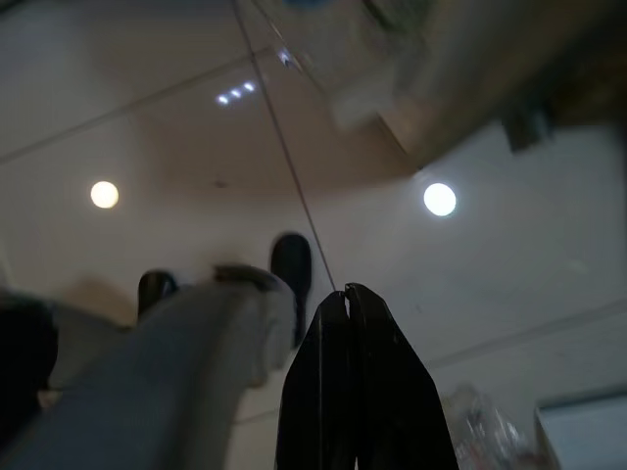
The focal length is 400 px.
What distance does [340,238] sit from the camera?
655 mm

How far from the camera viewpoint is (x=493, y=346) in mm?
631

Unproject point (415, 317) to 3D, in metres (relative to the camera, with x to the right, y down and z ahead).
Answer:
(0.167, 0.142, 0.645)

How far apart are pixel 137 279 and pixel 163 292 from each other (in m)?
0.067

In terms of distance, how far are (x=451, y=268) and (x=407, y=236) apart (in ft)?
0.288

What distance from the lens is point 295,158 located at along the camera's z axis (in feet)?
2.156

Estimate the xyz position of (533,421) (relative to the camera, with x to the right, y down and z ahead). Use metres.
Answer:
(0.348, 0.302, 0.621)

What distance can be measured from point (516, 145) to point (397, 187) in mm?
197

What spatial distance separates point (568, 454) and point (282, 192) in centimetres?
61.1

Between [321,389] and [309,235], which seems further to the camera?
[309,235]

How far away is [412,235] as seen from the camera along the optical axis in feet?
2.108

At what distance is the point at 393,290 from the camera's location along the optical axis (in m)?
0.648

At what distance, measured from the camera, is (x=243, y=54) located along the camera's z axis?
66.0 cm

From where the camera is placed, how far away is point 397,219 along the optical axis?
0.644 meters

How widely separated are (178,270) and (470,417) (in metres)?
0.537

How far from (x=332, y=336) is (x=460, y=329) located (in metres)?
0.617

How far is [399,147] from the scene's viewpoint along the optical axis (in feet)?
2.095

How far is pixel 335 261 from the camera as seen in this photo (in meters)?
0.657

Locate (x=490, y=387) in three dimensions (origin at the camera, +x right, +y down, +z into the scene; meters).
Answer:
(0.283, 0.251, 0.629)

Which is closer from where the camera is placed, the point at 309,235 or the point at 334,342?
the point at 334,342

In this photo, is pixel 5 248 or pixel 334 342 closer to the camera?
pixel 334 342
